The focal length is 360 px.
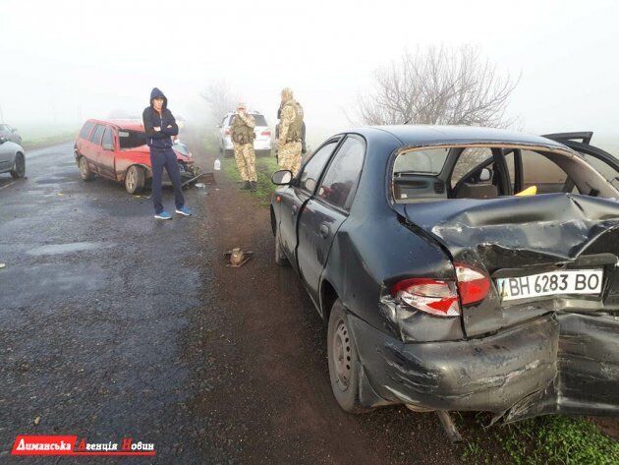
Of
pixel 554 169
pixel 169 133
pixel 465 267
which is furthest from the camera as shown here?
pixel 169 133

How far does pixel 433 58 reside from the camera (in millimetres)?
12883

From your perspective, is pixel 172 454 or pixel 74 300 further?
pixel 74 300

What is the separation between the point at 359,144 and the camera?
2646 mm

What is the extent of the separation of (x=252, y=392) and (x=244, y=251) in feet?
9.37

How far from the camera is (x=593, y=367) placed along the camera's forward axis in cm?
172

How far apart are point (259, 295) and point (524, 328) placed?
266 cm

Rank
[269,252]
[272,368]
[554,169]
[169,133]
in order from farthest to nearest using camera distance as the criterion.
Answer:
[169,133] → [269,252] → [554,169] → [272,368]

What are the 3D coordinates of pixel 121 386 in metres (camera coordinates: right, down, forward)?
(-1.30, 1.07, 2.51)

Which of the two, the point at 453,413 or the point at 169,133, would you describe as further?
the point at 169,133

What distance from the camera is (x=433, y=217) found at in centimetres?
177

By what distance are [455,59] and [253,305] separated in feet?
40.9

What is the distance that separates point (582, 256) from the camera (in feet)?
5.63

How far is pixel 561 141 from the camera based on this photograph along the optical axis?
371 centimetres

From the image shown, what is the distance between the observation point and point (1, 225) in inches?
242

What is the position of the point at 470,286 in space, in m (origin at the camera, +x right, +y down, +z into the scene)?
(0.72, 0.24, 1.64)

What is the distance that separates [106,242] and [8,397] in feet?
11.1

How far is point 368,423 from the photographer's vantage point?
2.20m

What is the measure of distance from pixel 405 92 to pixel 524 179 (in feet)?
34.2

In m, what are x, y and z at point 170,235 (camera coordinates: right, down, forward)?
(-2.24, 0.05, 5.85)

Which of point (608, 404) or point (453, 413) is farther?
point (453, 413)

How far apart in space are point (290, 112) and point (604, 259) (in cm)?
734

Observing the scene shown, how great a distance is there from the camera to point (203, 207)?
303 inches
